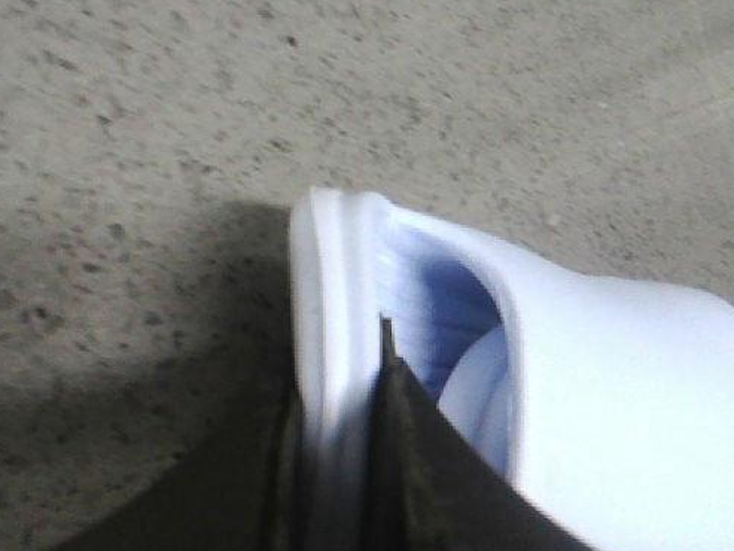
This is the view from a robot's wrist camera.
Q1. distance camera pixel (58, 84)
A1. Around 137 millimeters

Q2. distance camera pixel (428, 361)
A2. Around 171 millimeters

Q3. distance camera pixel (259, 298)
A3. Around 157 millimeters

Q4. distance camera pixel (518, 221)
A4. Around 227 millimeters

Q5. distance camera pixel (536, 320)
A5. Around 150 millimeters

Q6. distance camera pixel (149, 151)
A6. Around 147 millimeters

